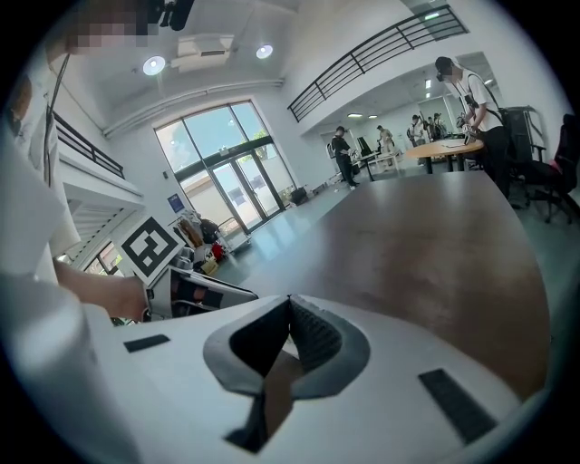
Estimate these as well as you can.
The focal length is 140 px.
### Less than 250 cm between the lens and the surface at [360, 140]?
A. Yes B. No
B

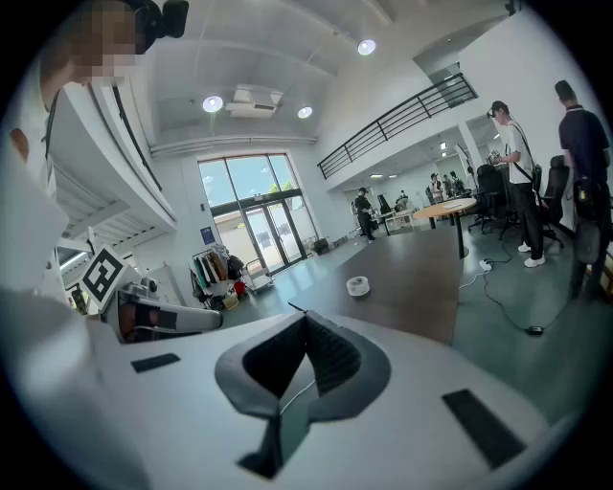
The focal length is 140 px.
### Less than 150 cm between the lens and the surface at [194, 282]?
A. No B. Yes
A

